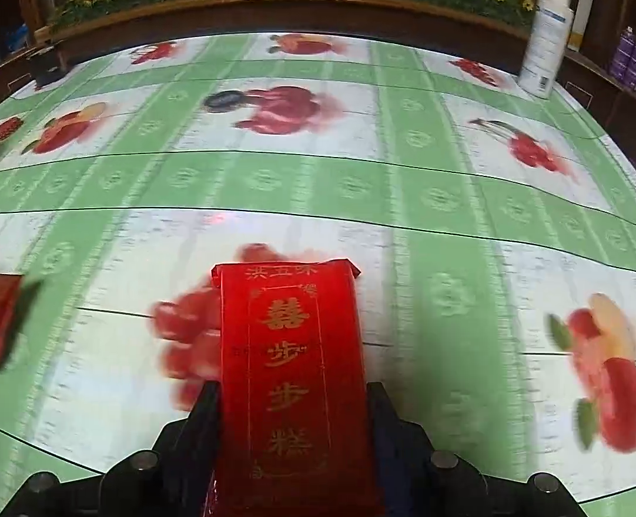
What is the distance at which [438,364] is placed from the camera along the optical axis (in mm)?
134

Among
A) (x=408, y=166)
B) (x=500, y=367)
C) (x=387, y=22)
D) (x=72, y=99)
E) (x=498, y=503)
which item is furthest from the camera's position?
(x=387, y=22)

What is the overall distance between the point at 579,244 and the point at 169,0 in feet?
3.984

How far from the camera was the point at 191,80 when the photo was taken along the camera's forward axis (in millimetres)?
311

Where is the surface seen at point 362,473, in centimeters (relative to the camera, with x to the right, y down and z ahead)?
(1.4, 6.3, 9.3)

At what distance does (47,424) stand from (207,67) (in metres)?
0.357

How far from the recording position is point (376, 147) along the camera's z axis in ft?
0.759

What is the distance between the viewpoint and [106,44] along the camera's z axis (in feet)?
2.955

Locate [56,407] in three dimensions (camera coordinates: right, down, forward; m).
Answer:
(-0.106, 0.058, 0.109)

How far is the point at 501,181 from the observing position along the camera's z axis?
219mm

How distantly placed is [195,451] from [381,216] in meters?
0.144

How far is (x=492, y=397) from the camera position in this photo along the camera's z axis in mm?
124

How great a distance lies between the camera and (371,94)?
291 mm

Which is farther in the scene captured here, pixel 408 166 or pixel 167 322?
pixel 408 166

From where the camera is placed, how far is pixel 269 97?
27.8cm

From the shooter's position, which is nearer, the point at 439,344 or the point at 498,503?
the point at 498,503

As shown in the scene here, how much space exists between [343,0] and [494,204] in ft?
3.150
